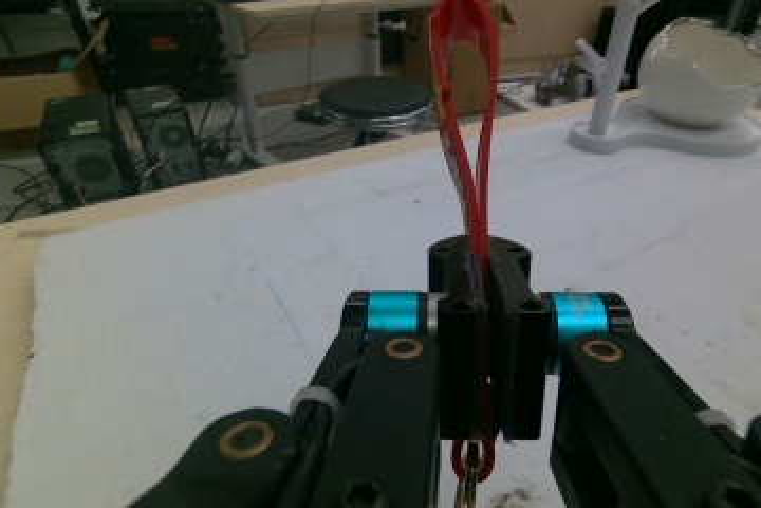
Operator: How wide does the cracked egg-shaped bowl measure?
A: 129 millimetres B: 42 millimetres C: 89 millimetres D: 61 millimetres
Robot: A
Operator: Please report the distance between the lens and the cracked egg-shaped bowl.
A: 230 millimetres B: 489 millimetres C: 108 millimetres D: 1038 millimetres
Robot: B
